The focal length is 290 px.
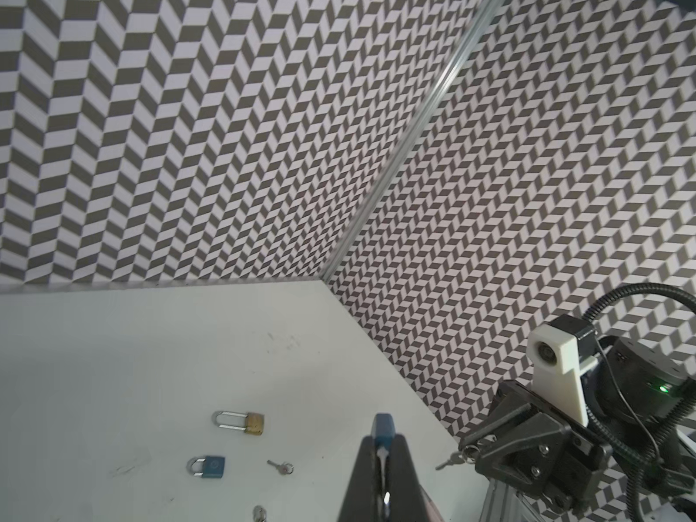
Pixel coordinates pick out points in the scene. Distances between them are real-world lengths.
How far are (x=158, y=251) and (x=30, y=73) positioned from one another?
0.27 m

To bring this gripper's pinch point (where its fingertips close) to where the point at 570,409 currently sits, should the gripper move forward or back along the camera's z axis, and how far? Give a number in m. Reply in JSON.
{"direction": "forward", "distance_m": 0.142}

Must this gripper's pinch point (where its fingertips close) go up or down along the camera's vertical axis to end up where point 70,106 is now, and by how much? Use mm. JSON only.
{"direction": "up", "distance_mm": 228}

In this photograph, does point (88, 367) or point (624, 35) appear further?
point (624, 35)

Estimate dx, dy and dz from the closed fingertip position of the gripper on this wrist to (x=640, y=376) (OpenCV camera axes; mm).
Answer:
(254, 37, 141)

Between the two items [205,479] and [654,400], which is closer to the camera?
[654,400]

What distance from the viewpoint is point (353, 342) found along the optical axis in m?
0.77

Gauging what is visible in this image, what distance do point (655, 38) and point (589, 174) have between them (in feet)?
0.81

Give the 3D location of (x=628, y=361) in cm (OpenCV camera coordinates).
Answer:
(26.2, 8.6, 24.1)

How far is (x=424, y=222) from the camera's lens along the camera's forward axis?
0.81 metres

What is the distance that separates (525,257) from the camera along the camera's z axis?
670 mm

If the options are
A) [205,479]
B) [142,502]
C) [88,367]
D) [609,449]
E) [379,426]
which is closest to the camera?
[379,426]

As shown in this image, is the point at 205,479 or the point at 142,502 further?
the point at 205,479

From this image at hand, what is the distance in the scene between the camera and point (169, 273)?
0.62 m

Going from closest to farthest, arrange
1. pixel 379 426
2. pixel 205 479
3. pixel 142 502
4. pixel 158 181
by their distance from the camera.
1. pixel 379 426
2. pixel 142 502
3. pixel 205 479
4. pixel 158 181

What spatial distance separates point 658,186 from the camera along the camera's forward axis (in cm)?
53.8

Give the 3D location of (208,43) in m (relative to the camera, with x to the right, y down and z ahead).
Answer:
(-0.186, -0.275, 0.447)

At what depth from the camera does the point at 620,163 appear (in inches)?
22.54

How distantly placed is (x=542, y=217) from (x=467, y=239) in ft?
0.57

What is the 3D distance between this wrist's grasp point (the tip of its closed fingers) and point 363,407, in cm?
57.6

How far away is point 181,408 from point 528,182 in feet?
2.63

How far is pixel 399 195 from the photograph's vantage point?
2.790 feet

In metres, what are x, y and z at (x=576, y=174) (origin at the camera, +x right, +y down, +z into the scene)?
(0.507, -0.181, 0.616)

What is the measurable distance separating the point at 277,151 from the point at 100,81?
0.867 ft

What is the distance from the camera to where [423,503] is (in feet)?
0.19

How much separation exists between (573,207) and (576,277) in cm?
14.6

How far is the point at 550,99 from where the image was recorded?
64.4 centimetres
